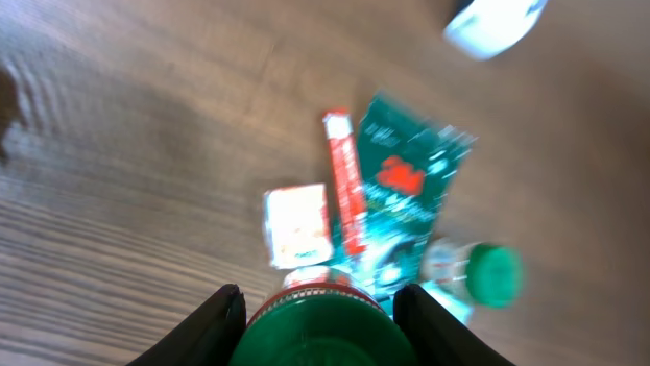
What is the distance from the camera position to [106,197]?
27.5 centimetres

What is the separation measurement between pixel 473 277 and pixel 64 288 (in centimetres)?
37.0

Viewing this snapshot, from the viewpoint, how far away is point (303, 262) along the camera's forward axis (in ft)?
1.053

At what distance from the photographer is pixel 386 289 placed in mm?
374

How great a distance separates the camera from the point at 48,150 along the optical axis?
260 millimetres

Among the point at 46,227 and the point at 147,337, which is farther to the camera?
the point at 147,337

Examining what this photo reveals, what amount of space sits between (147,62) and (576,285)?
2.261 ft

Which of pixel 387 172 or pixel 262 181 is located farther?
pixel 387 172

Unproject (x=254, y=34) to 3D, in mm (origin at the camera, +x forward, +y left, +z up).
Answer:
(335, 71, 147)

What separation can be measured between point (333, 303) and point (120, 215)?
0.270 meters

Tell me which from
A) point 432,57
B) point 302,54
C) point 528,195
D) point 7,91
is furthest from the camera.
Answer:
point 528,195

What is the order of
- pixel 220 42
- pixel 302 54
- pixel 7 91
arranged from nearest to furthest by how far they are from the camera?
pixel 7 91 < pixel 220 42 < pixel 302 54

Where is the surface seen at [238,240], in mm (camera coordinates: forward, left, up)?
(320, 82, -54)

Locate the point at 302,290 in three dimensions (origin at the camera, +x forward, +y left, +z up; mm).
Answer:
(74, 5, -24)

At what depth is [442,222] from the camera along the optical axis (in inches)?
17.08

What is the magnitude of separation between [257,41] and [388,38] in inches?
6.45

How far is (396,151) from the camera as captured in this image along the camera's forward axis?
388mm

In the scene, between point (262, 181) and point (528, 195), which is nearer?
point (262, 181)

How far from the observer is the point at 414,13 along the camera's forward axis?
0.426 m

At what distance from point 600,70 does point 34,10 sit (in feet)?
2.659

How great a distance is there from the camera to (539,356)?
0.509 metres

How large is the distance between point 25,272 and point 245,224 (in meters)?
0.168

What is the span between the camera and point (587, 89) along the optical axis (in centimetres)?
59.2
